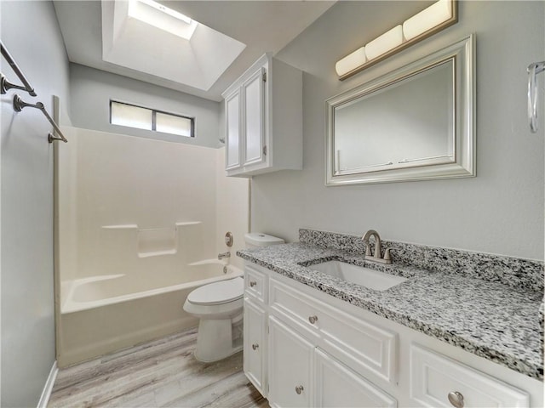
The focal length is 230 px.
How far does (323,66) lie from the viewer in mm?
1630

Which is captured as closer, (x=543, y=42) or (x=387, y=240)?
(x=543, y=42)

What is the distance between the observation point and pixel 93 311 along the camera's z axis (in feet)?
6.04

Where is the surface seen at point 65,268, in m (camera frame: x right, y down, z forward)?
(-2.05, 0.64, 2.28)

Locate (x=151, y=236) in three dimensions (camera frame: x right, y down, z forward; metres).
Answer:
(-1.49, 0.40, 2.84)

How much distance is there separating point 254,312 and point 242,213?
1426 mm

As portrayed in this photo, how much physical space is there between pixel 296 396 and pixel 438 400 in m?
0.69

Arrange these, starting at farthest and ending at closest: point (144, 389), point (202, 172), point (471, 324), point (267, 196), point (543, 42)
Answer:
point (202, 172) > point (267, 196) > point (144, 389) > point (543, 42) > point (471, 324)

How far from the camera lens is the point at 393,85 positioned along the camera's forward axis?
1213mm

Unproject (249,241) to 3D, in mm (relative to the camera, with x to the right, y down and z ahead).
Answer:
(-200, 323, 1968)

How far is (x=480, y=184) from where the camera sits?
3.10ft

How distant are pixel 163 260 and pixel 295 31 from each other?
9.07 feet

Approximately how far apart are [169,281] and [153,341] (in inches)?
35.0

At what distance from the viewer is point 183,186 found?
121 inches

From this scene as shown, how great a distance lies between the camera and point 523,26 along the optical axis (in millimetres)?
847

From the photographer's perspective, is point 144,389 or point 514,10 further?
point 144,389

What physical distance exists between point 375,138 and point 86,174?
9.31 feet

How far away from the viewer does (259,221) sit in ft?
7.39

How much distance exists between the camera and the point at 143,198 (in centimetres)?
280

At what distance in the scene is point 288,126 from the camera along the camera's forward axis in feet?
5.62

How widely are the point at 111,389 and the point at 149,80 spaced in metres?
3.26

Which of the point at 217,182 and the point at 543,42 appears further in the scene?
the point at 217,182

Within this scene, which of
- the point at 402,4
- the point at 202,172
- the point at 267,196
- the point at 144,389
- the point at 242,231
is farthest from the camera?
the point at 202,172
